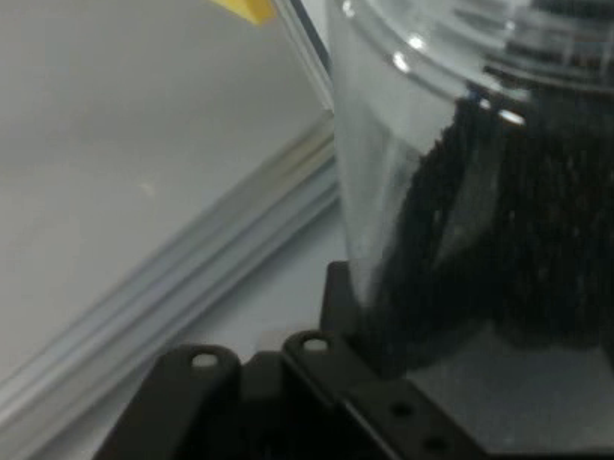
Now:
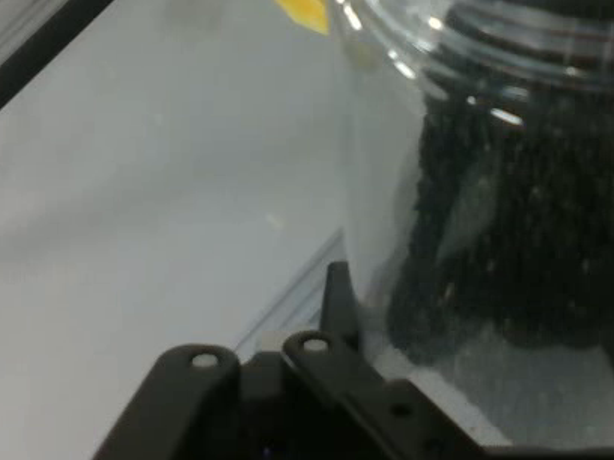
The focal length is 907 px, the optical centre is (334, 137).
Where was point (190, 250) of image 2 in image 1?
[54, 208]
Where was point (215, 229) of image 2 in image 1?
[84, 190]
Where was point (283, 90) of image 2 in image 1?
[173, 62]
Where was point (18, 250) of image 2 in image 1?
out of view
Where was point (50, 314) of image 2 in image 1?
out of view
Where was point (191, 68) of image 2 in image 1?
[79, 26]
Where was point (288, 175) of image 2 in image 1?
[167, 145]
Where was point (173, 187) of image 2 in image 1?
[45, 142]
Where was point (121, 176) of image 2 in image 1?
out of view
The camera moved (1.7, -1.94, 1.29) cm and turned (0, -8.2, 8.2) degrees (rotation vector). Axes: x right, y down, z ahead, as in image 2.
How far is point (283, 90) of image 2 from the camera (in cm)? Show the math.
In image 1: (173, 62)
Lens distortion: small
Without the rotation = (173, 62) rotated by (0, 8.2, -8.2) degrees = (295, 77)
Parallax in y = 77 - 90 = -13 px
Pixels from centre = 77 - 137 = -60 px
Depth = (focal length * move down - pixels from centre * move ahead) / parallax = (907 * (-1.94) - (-60) * 1.29) / (-13) = (-1759.58 - (-77.4)) / (-13) = -1682.18 / (-13) = 129.4 cm
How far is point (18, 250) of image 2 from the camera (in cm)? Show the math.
In image 1: out of view, so can't triangulate
Depth: about 139.0 cm
